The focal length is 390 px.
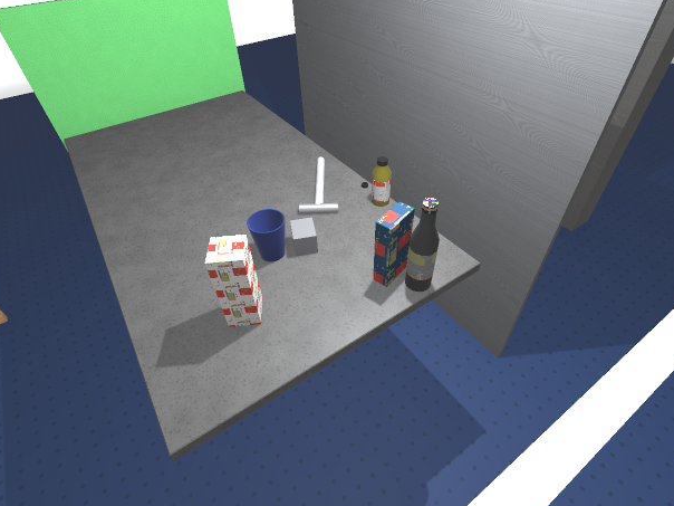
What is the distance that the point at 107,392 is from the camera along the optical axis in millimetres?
1522

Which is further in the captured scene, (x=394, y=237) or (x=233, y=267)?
(x=394, y=237)

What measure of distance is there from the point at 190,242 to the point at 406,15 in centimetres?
97.2

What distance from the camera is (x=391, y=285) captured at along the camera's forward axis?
909 mm

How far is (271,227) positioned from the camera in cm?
98.8

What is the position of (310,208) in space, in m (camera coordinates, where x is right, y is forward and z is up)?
(-0.076, 1.097, 0.127)

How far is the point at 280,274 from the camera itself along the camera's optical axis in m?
0.946

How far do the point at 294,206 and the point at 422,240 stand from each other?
1.562 feet

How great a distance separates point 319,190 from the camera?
3.779 feet

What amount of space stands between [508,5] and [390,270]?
0.722 metres

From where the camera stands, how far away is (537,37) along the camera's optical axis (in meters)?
0.927

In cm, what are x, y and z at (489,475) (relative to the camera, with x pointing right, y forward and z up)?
(49.3, 127.5, -72.0)

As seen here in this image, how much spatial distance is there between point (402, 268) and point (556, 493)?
0.759m

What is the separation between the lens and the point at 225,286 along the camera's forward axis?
2.457 ft

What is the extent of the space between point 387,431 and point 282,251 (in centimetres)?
81.6

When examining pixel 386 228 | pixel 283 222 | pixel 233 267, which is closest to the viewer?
pixel 233 267

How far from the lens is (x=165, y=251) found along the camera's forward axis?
1.018 metres

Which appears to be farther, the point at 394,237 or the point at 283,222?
the point at 283,222

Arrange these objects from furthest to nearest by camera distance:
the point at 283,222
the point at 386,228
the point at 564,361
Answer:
the point at 564,361 > the point at 283,222 > the point at 386,228

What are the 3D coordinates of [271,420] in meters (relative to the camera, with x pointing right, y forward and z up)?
(-0.240, 1.424, -0.611)

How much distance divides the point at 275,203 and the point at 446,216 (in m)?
0.677

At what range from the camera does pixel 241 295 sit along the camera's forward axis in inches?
30.35
